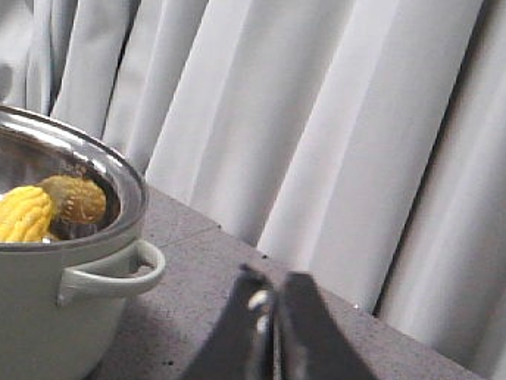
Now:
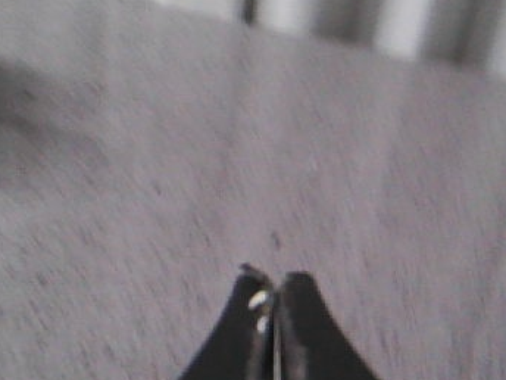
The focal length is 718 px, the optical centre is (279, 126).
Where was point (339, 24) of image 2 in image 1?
[461, 340]
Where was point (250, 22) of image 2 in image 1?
[377, 318]
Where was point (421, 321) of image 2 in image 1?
out of view
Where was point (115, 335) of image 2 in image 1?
out of view
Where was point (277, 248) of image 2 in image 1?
out of view
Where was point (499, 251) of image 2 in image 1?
out of view
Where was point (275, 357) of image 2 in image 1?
on the gripper
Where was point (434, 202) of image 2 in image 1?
out of view
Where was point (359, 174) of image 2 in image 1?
out of view
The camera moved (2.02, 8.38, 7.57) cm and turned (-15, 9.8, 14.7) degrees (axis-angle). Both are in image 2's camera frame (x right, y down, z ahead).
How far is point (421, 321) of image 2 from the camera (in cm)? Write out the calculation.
Match in image 1: out of view, so can't triangulate
Depth ≈ 34.8 cm
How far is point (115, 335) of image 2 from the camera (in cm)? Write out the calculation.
Match in image 1: out of view, so can't triangulate
Depth ≈ 31.1 cm
